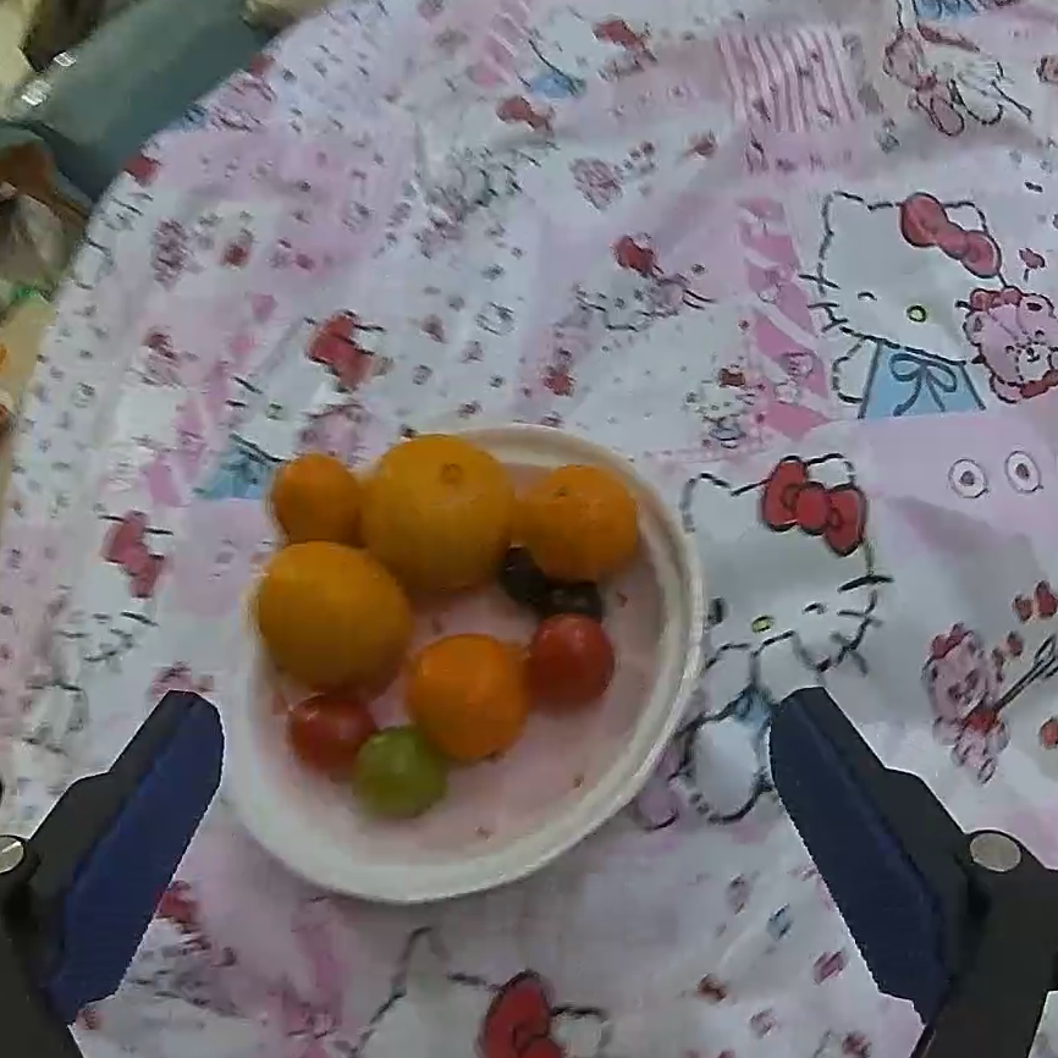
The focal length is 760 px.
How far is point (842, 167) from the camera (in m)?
0.34
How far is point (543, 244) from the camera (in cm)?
39.0
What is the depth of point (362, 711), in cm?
26.7
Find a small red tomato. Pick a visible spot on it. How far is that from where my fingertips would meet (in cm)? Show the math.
Where the fingertips would meet: pixel (502, 702), depth: about 12.9 cm
Small red tomato: pixel (569, 660), depth: about 24.6 cm
Forward = object depth - fingertip depth = 24.6 - 12.9 = 11.7 cm
Right of the fingertips: about 2.4 cm
Down from the fingertips: about 1.8 cm
Straight-line distance = sqrt(forward^2 + right^2 + down^2) = sqrt(11.7^2 + 2.4^2 + 1.8^2) = 12.1 cm
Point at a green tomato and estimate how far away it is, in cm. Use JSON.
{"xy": [400, 776], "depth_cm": 24.3}
